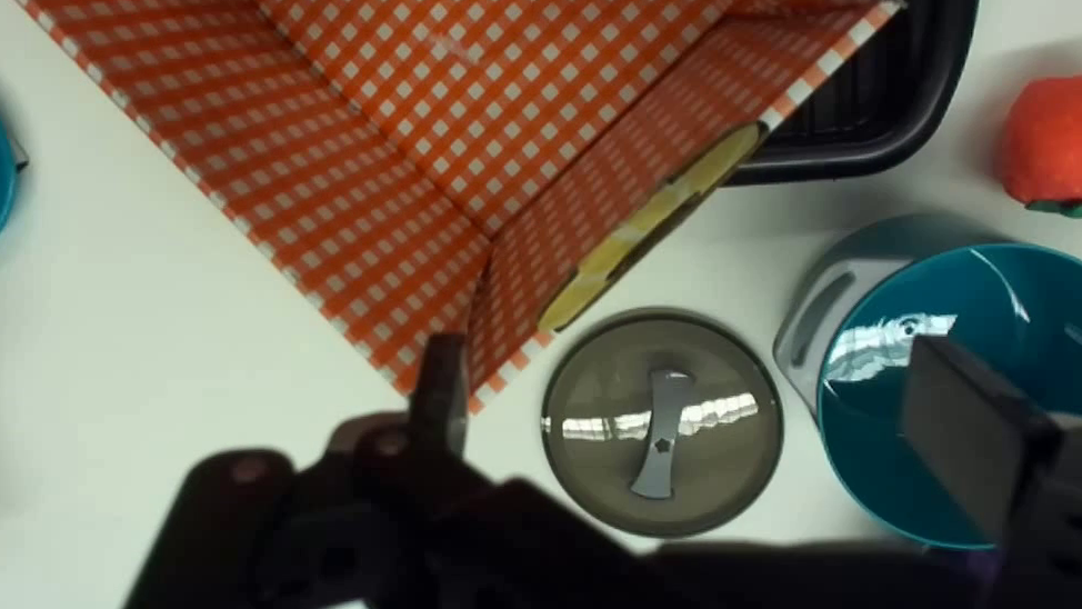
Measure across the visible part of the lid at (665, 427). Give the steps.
Real size ≈ 11.5 cm
Edge pixels: (578, 340), (746, 508)
Size in the image = sqrt((746 - 578)^2 + (508 - 340)^2) = 238 px
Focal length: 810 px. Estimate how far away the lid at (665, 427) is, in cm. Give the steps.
Distance = focal length * real size / size in the image = 810 * 11.5 / 238 = 39.1 cm
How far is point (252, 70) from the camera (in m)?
0.300
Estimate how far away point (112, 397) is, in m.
0.417
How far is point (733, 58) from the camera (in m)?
0.267
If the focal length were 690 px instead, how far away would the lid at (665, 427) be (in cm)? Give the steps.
Distance = focal length * real size / size in the image = 690 * 11.5 / 238 = 33.3 cm
